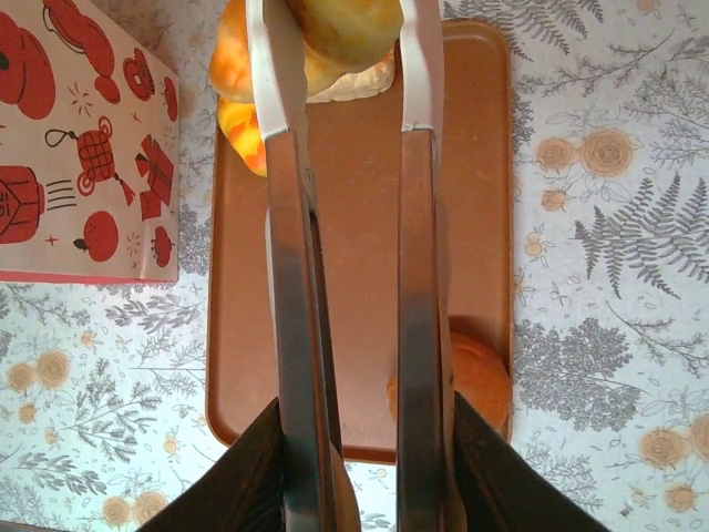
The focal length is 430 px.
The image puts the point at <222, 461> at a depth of 6.4 centimeters.
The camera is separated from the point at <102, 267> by 32.3 centimeters.
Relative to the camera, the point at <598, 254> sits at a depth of 35.0 centimeters.
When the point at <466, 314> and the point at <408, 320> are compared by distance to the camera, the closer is the point at <408, 320>.
